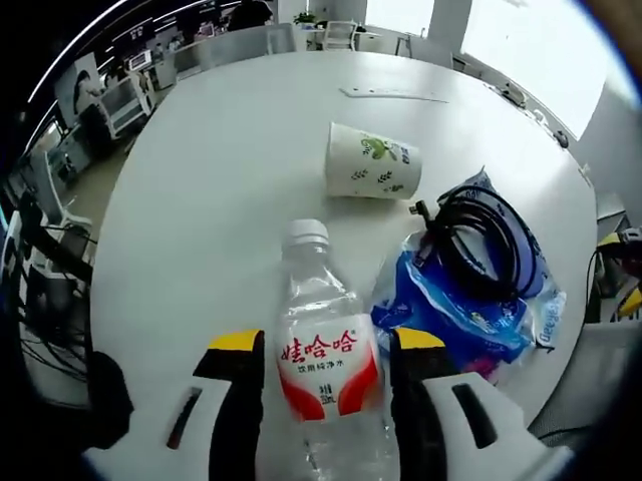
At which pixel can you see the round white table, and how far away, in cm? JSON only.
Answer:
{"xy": [221, 150], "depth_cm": 23.4}

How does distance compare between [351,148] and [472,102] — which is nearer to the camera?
[351,148]

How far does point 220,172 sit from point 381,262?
197 millimetres

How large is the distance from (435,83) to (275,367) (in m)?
0.805

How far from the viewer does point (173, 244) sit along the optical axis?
16.4 centimetres

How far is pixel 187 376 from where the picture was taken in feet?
0.354

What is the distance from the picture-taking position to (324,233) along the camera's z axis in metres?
0.129

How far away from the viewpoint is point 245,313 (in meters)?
0.140

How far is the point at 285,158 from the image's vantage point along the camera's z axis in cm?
22.5

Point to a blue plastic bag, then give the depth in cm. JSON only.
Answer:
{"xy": [471, 311], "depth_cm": 13.0}

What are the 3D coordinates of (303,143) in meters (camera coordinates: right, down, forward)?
(-0.030, -0.117, 0.241)

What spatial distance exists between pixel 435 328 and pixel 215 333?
0.513ft

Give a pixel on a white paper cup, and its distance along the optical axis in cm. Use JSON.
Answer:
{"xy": [371, 162], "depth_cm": 15.3}

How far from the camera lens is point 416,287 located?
12.8 cm

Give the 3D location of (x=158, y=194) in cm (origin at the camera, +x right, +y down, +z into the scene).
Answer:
(-20.7, -5.4, 19.5)

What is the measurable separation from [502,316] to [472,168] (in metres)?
0.218

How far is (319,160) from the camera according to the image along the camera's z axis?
0.225 meters

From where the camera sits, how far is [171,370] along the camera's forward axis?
10.7cm

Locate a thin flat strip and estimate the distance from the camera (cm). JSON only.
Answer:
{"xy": [391, 95], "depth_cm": 35.7}

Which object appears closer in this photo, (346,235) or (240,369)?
(240,369)

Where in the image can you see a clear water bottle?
(323,361)

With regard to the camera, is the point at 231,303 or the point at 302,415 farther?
the point at 231,303

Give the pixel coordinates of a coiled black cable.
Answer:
(484, 238)
